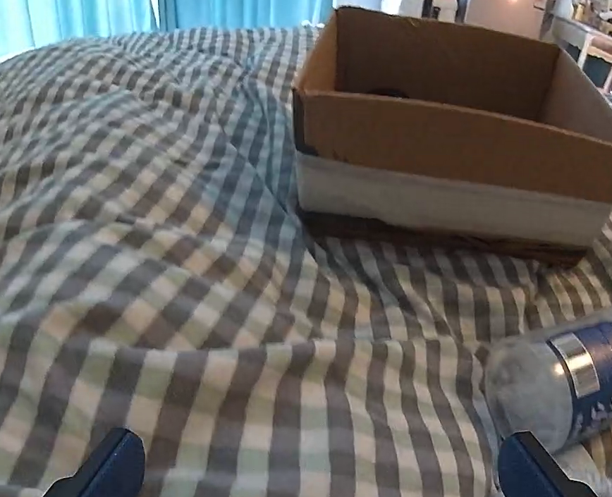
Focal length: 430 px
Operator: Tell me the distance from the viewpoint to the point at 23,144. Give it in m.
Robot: ~0.253 meters
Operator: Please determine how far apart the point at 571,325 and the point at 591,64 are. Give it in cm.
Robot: ~220.9 centimeters
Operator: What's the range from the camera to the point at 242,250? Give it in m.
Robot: ~0.230 meters
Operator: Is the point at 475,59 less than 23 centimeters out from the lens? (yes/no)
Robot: No
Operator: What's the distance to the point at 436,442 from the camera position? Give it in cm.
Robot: ~15.4 centimeters
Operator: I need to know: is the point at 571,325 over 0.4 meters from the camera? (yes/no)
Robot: No
